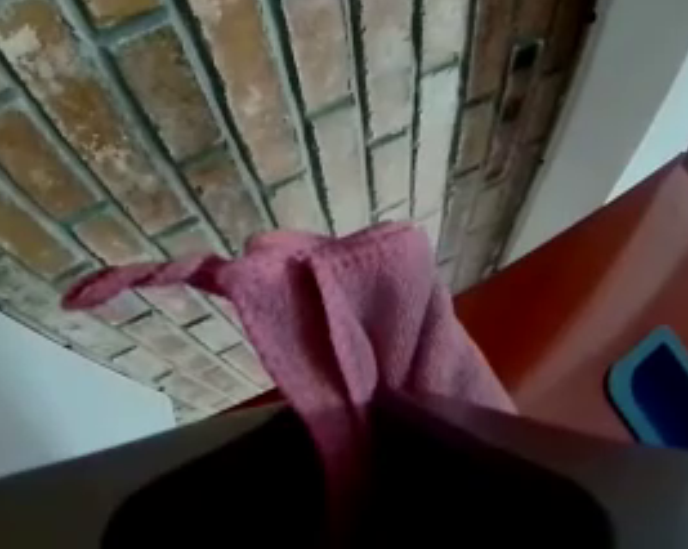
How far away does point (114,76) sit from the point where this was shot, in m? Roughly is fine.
The distance from the camera to point (114,76) is 0.22 metres.
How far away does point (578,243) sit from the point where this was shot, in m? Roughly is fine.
The distance from the camera to point (578,243) is 0.15 metres.
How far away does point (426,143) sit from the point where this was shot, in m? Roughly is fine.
The distance from the camera to point (426,143) is 0.42 metres.
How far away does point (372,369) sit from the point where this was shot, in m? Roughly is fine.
The distance from the camera to point (372,369) is 0.11 metres.
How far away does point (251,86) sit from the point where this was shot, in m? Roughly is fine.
The distance from the camera to point (251,86) is 0.27 metres.
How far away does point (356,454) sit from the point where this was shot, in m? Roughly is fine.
The distance from the camera to point (356,454) is 0.10 metres.
